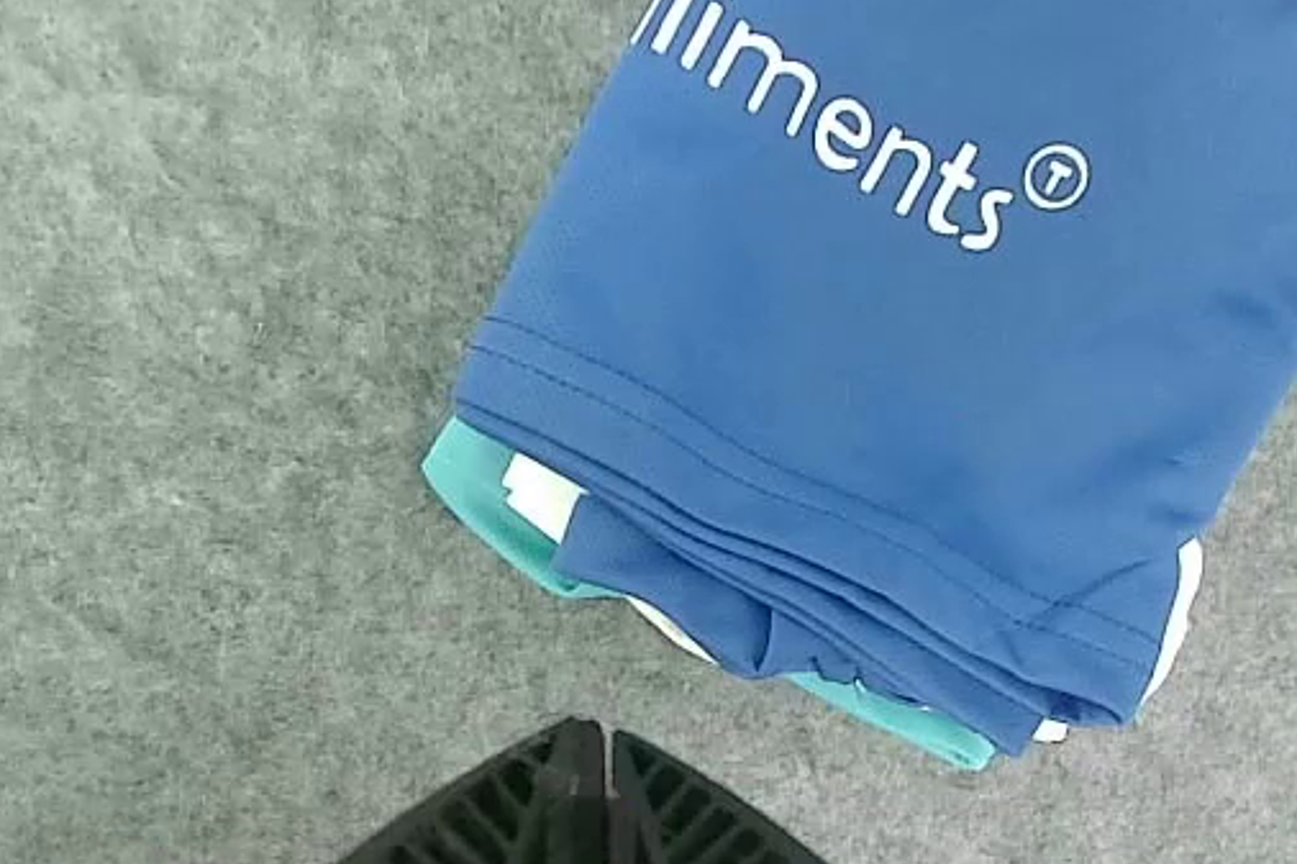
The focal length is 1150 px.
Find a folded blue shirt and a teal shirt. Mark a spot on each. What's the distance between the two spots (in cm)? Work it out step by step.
Folded blue shirt: pixel (944, 337), depth ≈ 22.9 cm
Teal shirt: pixel (511, 506), depth ≈ 24.0 cm
Offset across the image ≈ 9.4 cm
Depth offset = 24.0 - 22.9 = 1.1 cm
Total distance = sqrt(offset across the image^2 + depth offset^2) = sqrt(9.4^2 + 1.1^2) = 9.5 cm
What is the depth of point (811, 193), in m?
0.225
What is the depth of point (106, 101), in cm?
23.2
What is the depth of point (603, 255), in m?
0.218
